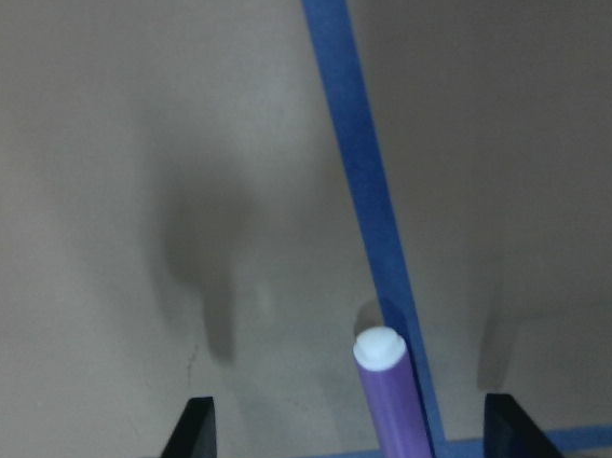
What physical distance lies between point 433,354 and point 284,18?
0.105 m

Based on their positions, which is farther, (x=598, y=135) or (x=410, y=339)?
(x=410, y=339)

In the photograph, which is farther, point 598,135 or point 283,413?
point 283,413

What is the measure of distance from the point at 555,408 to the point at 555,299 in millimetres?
41

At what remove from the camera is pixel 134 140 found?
0.442 feet

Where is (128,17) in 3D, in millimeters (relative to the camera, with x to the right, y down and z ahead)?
(-43, -51, 122)

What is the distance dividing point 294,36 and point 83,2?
5.2 cm

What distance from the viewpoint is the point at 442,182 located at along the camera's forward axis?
0.131 metres

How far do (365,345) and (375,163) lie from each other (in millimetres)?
53

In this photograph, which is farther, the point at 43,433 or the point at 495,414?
the point at 43,433

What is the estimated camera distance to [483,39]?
0.381 feet

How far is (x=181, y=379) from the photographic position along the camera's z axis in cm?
16.8

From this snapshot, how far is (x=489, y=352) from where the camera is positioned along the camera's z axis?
0.151m

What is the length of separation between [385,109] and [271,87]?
1.14 inches

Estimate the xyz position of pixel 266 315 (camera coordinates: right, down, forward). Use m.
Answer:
(-0.012, 0.027, 0.153)

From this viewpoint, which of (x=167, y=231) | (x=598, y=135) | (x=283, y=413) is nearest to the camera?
(x=598, y=135)

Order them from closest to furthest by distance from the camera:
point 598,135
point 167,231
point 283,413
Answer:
point 598,135 → point 167,231 → point 283,413

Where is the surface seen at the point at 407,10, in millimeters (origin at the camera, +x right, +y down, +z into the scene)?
(23, -50, 115)

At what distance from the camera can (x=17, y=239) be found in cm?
15.1

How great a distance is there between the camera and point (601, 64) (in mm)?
116

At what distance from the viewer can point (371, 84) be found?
0.123m

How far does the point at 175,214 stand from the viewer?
143 mm
